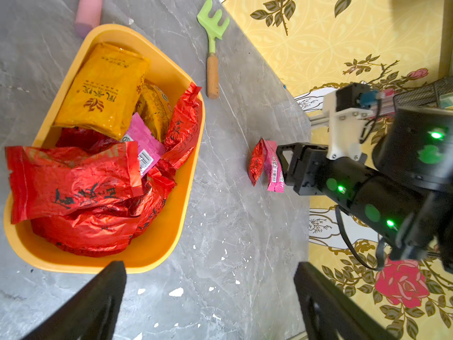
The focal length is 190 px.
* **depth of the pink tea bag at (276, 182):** 49 centimetres
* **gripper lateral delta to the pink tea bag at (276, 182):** right: 18 centimetres
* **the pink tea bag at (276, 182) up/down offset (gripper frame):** down: 17 centimetres
